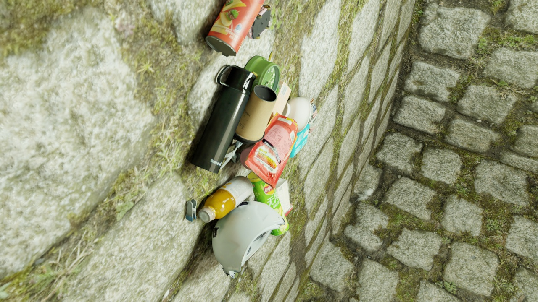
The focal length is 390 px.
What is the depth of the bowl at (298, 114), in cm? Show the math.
Edge pixels: (297, 97), (297, 131)
Real span parallel to the image plane ≈ 11.0 cm
Span in the image = 131 − 97 = 34 px
Depth = focal length × real span ÷ span in the image = 390 × 11.0 ÷ 34 = 126.2 cm
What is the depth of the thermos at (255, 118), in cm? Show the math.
Edge pixels: (267, 86), (245, 143)
Real span parallel to the image plane ≈ 14.8 cm
Span in the image = √((267 − 245)² + (143 − 86)²) = 61 px
Depth = focal length × real span ÷ span in the image = 390 × 14.8 ÷ 61 = 94.6 cm
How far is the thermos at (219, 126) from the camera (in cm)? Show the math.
Edge pixels: (239, 66), (204, 169)
Real span parallel to the image plane ≈ 24.7 cm
Span in the image = √((239 − 204)² + (169 − 66)²) = 109 px
Depth = focal length × real span ÷ span in the image = 390 × 24.7 ÷ 109 = 88.4 cm
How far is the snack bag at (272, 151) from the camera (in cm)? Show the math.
Edge pixels: (296, 122), (255, 174)
Real span parallel to the image plane ≈ 18.6 cm
Span in the image = √((296 − 255)² + (174 − 122)²) = 66 px
Depth = focal length × real span ÷ span in the image = 390 × 18.6 ÷ 66 = 109.9 cm
